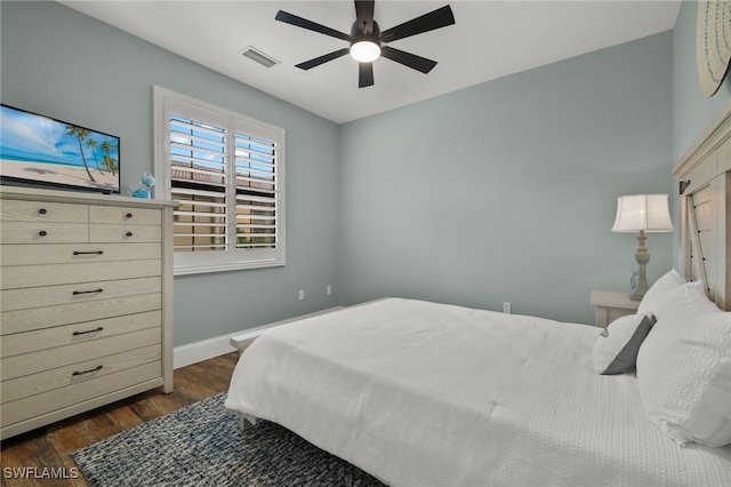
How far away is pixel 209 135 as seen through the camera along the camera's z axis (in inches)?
121

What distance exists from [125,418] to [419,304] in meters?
2.11

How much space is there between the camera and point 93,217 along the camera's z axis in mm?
2010

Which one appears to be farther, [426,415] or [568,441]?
[426,415]

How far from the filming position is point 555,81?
2949mm

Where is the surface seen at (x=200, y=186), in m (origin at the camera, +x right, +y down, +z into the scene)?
(-1.52, -0.52, 3.01)

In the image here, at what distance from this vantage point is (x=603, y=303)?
217cm

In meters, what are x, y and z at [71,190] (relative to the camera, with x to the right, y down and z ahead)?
(-1.95, -0.35, 2.17)

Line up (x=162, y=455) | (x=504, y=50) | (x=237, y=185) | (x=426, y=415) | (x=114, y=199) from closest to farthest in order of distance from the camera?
(x=426, y=415) < (x=162, y=455) < (x=114, y=199) < (x=504, y=50) < (x=237, y=185)

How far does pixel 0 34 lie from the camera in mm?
2000

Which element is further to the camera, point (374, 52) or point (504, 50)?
point (504, 50)

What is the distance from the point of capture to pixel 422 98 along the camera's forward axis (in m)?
3.69

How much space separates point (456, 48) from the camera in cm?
272

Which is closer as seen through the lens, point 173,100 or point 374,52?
point 374,52

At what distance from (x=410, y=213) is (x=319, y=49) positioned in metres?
1.93

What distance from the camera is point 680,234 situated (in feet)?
6.97

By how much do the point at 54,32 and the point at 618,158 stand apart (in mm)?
4284

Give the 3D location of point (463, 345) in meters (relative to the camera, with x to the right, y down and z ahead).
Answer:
(0.51, 0.53, 1.70)

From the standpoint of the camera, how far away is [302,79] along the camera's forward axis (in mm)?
3250

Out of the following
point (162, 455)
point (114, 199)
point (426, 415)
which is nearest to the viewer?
point (426, 415)

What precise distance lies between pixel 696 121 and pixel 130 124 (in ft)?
12.5

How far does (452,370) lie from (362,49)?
2002mm

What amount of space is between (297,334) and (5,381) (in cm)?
151
